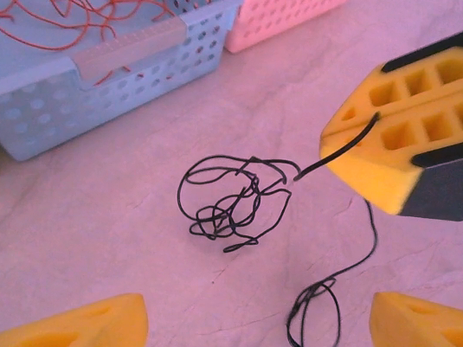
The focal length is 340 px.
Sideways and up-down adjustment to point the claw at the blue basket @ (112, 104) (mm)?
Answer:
left: 111 mm, then up: 12 mm
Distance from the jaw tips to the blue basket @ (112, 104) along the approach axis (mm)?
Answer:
195 mm
